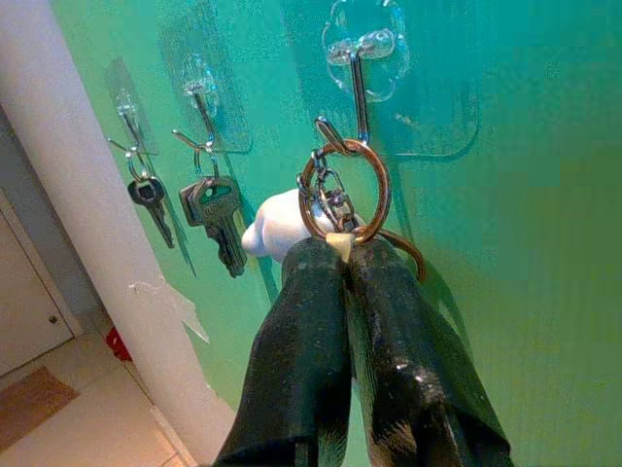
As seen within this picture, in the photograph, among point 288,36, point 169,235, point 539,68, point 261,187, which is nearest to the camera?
point 539,68

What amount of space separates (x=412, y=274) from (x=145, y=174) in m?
0.211

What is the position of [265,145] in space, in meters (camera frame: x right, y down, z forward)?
(-0.016, -0.028, 0.135)

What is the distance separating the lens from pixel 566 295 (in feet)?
0.265

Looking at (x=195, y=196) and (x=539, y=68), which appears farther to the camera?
(x=195, y=196)

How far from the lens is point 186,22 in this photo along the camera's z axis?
13.5 cm

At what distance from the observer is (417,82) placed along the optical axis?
8.4cm

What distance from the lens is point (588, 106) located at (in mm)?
65

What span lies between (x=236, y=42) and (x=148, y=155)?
0.128m

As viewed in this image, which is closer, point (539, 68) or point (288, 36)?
point (539, 68)

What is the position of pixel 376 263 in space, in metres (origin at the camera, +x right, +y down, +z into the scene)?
(0.014, 0.008, 0.087)

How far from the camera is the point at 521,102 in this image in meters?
0.071

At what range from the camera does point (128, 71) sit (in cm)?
19.2

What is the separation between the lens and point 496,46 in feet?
0.232

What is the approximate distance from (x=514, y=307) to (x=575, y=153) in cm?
3.9

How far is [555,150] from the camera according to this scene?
0.232 ft

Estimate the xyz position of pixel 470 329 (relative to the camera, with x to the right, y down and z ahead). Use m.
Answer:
(0.043, 0.027, 0.105)

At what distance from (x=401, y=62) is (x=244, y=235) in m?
0.071

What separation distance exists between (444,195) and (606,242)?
0.105 feet

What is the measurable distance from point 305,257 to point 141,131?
17.2 centimetres

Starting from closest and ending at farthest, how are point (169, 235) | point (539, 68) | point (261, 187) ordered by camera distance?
point (539, 68) → point (261, 187) → point (169, 235)

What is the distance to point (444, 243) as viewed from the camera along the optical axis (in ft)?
0.320

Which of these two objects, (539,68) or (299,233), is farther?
(299,233)
